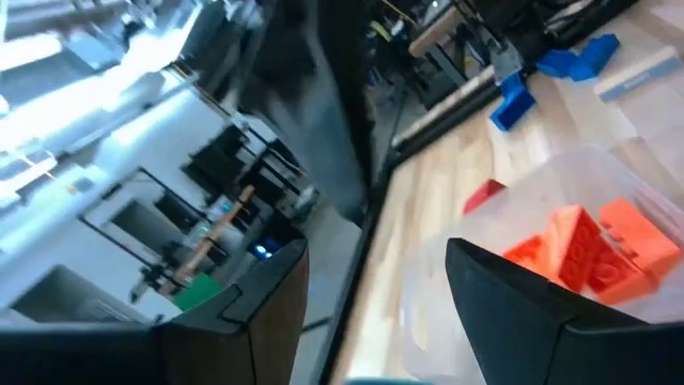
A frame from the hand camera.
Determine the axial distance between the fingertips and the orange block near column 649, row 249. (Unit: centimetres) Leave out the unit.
10.1

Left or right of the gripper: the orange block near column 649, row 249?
right

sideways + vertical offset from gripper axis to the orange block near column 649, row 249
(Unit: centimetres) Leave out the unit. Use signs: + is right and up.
(18.7, -5.3)

